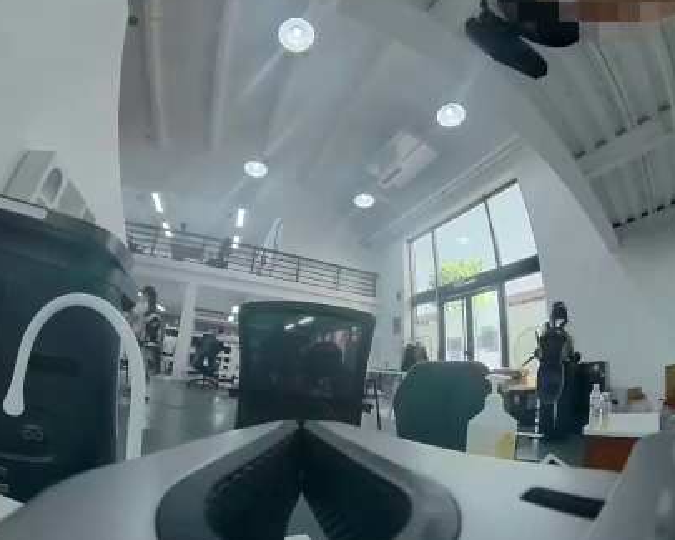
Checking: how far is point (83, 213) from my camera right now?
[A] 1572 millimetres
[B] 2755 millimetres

[A]

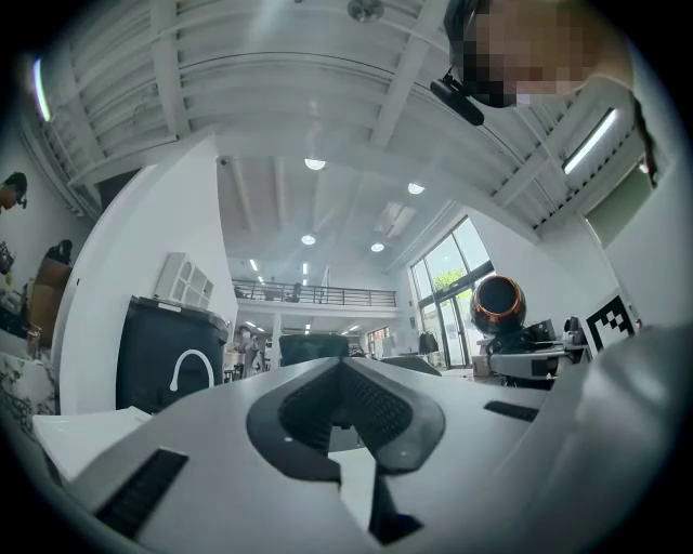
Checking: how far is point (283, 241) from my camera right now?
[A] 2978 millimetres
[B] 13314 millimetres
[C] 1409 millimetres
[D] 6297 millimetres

[D]

